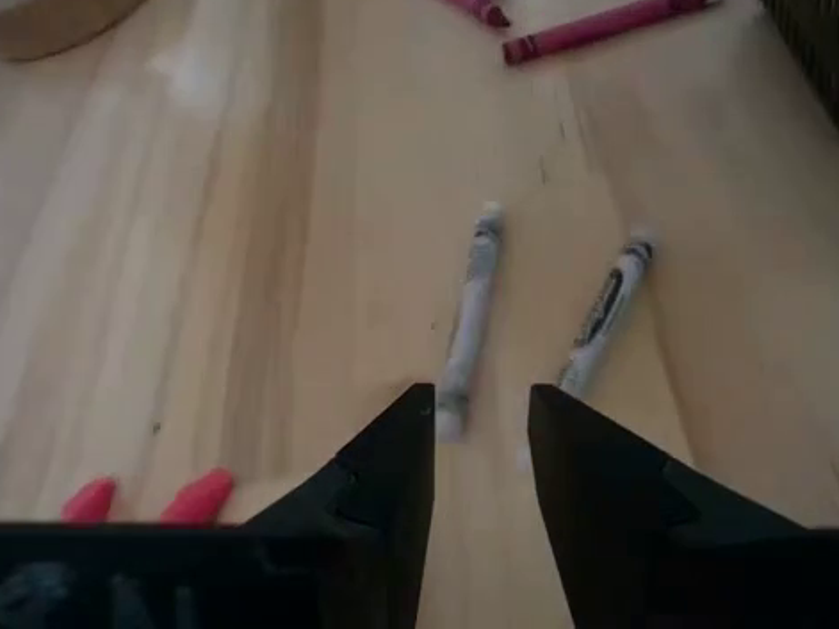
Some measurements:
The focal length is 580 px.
Prompt: If the pinkish-red crayon at column 563, row 32 were reflected across the gripper in the camera view, which side of the gripper would it end up on, left or right?
Response: Left

Prompt: To set a sponge in the same half of the image as the pinkish-red crayon at column 563, row 32, should the robot put it in the left or right half?
Response: Right

